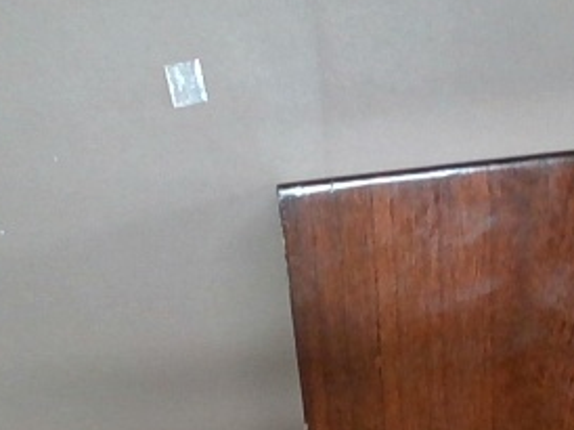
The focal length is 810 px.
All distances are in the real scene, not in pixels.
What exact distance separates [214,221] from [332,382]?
231 millimetres

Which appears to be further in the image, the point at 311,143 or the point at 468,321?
the point at 311,143

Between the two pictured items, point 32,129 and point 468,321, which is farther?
point 32,129

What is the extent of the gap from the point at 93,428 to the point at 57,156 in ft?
0.65

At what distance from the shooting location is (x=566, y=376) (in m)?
0.37

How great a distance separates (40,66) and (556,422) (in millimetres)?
410

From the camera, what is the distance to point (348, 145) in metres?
0.58

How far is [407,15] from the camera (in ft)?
1.88

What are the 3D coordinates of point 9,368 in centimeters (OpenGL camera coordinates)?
(-19.9, -11.1, -58.2)

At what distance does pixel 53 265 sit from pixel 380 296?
0.30m

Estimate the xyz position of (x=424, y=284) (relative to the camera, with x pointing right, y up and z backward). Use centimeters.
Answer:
(6.3, -3.2, -36.9)

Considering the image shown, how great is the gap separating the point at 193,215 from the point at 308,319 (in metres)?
0.23

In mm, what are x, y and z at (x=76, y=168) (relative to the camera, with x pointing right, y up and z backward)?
(-147, 31, -577)

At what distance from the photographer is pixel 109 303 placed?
58.0cm

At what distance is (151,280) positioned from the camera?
58.0 cm

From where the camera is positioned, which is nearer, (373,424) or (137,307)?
(373,424)

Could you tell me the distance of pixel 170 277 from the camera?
580mm

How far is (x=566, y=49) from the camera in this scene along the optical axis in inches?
22.59

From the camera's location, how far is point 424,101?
57.5 centimetres

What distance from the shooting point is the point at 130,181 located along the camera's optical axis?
1.893 ft

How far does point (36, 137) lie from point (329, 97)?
0.21 meters
